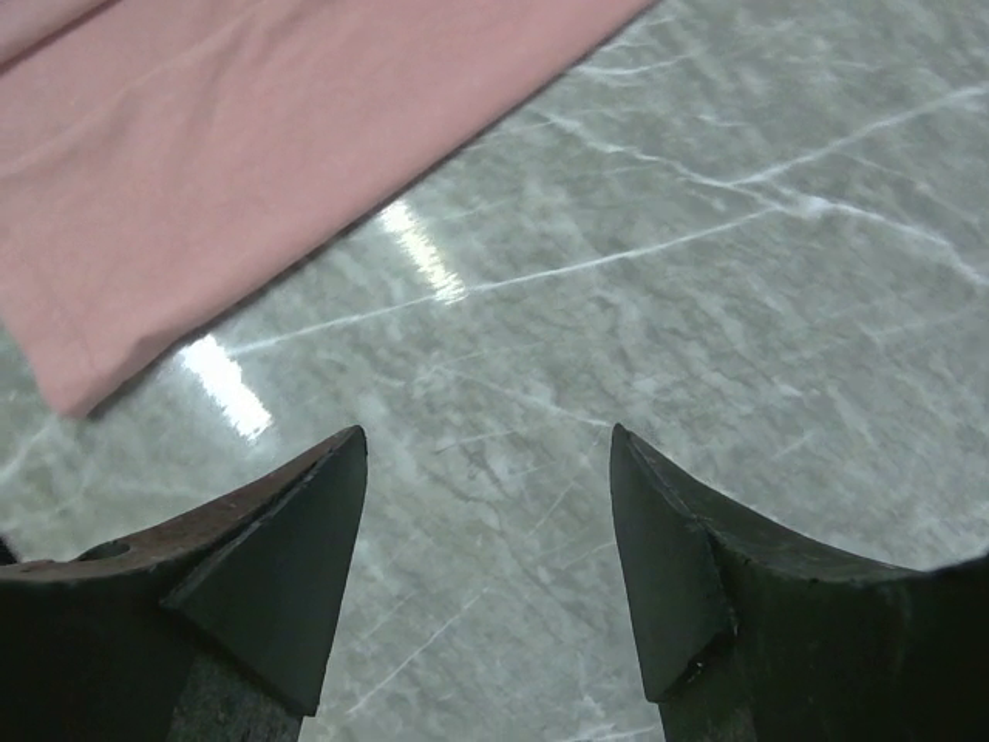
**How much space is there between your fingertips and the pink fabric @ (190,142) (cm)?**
~25.9 centimetres

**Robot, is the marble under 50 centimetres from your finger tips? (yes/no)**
Yes

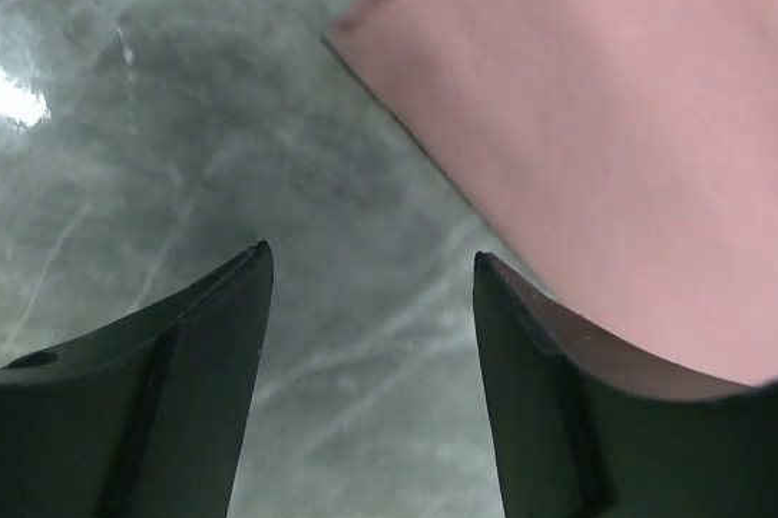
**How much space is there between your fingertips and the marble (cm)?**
~6.6 centimetres

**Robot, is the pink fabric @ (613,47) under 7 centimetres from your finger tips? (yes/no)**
No

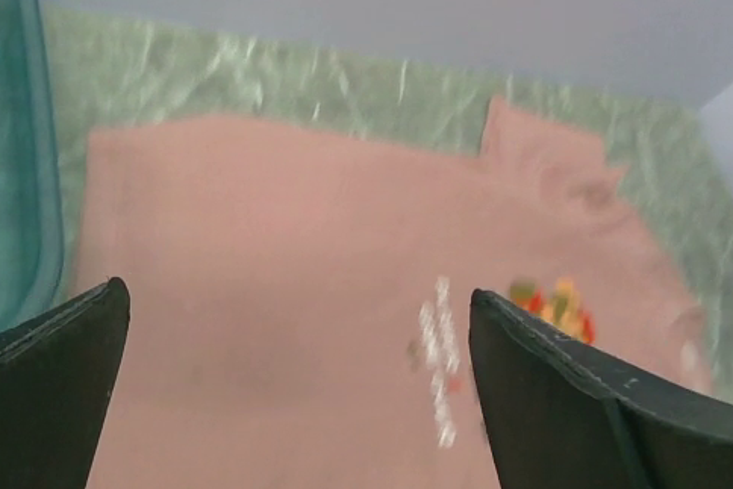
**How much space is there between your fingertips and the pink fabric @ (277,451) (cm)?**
~31.5 centimetres

